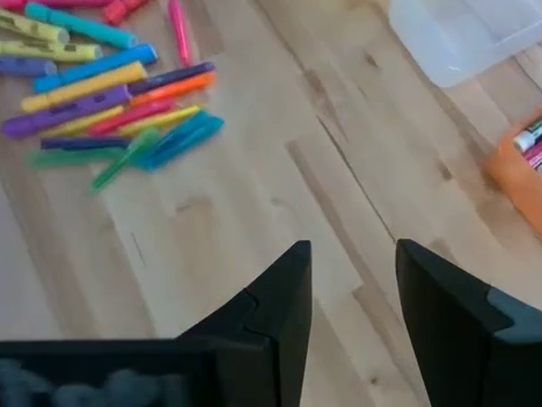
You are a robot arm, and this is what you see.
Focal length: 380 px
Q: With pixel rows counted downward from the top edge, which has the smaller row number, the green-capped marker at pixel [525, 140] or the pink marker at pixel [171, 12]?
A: the pink marker
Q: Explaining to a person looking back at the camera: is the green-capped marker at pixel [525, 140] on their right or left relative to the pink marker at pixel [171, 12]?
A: left
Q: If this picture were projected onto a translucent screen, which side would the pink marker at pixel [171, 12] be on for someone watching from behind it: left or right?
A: right
